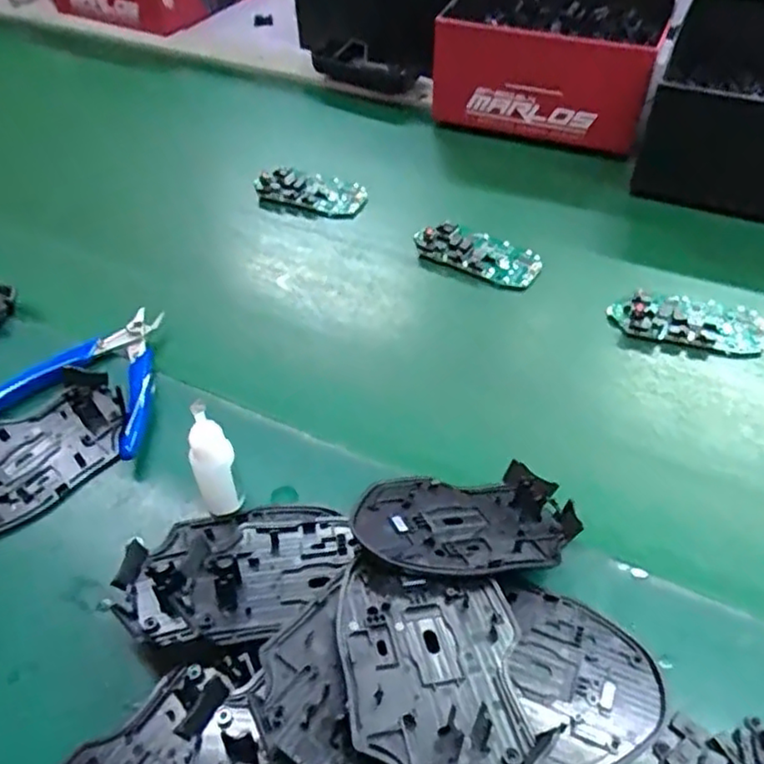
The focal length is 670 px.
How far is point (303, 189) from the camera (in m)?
0.561
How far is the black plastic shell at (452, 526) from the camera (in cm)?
33.3
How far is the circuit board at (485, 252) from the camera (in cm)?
50.7
